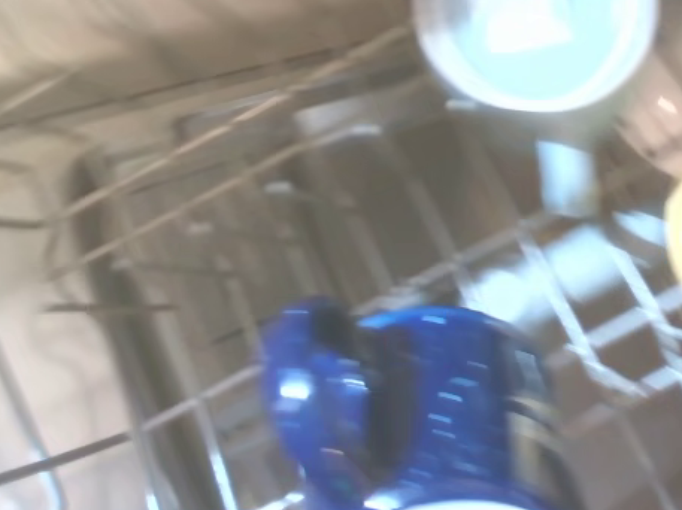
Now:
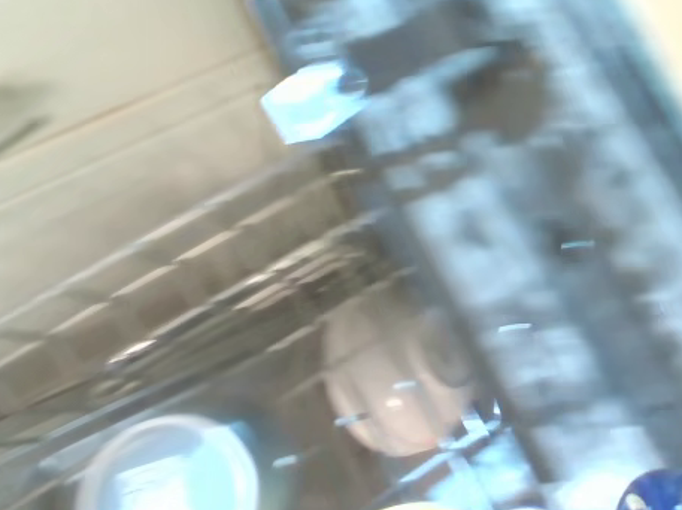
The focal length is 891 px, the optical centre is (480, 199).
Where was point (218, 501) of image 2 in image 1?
[597, 6]
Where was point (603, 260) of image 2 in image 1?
out of view
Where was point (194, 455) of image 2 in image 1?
out of view
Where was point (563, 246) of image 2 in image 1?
out of view
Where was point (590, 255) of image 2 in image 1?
out of view
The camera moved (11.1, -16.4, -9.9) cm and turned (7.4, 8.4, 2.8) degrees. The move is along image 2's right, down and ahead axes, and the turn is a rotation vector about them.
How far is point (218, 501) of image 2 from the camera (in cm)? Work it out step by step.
In image 1: (597, 6)
Lens distortion: small
Corrected for the turn = (597, 6) rotated by (-7.4, -8.4, -2.8) degrees = (458, 123)
Parallax in y = 123 - 501 = -378 px
Pixels from centre = 123 - 199 = -76 px
Depth = (focal length * move down - pixels from centre * move ahead) / parallax = (891 * (-16.4) - (-76) * (-9.9)) / (-378) = (-14612.4 - 752.4) / (-378) = -15364.8 / (-378) = 40.6 cm
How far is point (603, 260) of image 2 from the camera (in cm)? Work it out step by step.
In image 1: out of view, so can't triangulate
Depth by eye ~ 32.2 cm
